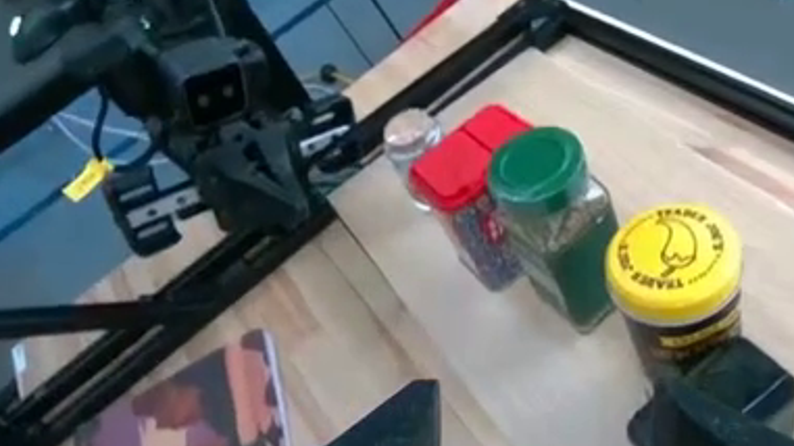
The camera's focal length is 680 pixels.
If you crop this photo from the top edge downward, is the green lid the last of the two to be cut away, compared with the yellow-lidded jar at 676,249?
no
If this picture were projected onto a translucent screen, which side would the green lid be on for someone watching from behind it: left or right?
left
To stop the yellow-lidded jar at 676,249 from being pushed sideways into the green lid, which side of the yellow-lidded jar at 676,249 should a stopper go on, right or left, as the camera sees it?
left
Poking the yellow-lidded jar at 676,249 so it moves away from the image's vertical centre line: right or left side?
left
